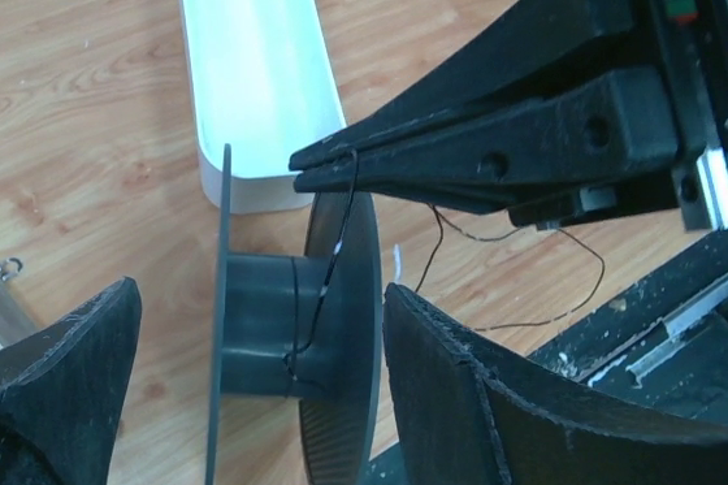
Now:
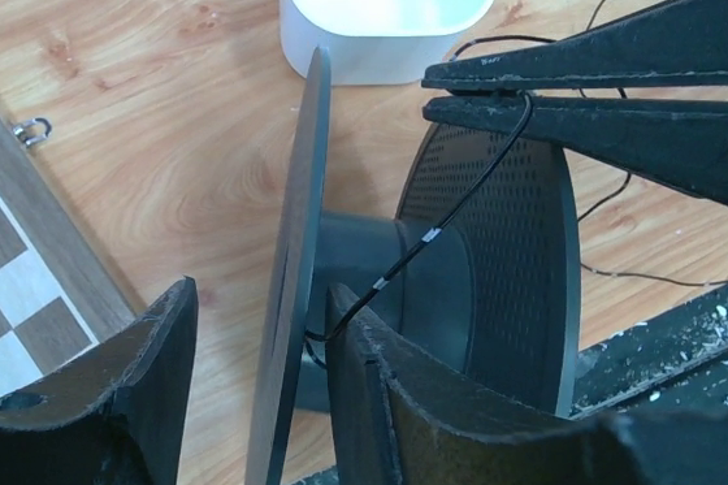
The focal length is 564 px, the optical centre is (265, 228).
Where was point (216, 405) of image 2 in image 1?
[172, 482]
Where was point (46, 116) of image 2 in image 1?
[18, 256]
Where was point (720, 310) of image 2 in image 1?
[562, 356]
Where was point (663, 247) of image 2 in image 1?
[509, 311]
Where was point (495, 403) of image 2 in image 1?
on the gripper
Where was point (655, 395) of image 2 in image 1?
hidden
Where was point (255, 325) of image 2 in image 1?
[200, 409]
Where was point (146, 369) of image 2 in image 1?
on the gripper
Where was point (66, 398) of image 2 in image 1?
on the gripper
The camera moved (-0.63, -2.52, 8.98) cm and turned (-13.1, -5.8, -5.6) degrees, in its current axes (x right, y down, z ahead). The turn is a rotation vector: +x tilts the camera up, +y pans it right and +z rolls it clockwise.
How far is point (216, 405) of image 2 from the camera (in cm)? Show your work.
Same point in image 1: (172, 482)
Lens distortion: small
Without the rotation = (172, 482) rotated by (13.1, 5.8, 5.6) degrees = (218, 331)
Parallax in y = 331 - 405 = -74 px
Pixels from centre = 331 - 228 = 103 px
Depth = (focal length × move down - pixels from centre × move ahead) / parallax = (564 × (-2.52) - 103 × 8.98) / (-74) = (-1421.28 - 924.94) / (-74) = -2346.22 / (-74) = 31.7 cm
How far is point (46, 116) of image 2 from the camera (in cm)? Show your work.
Same point in image 1: (18, 256)
Lens distortion: small
Without the rotation = (18, 256) rotated by (13.1, 5.8, 5.6) degrees = (84, 106)
Parallax in x = 84 - 46 = 38 px
Pixels from centre = 84 - 265 = -181 px
Depth = (focal length × move right - pixels from centre × move ahead) / parallax = (564 × (-0.63) - (-181) × 8.98) / 38 = (-355.32 - (-1625.38)) / 38 = 1270.06 / 38 = 33.4 cm
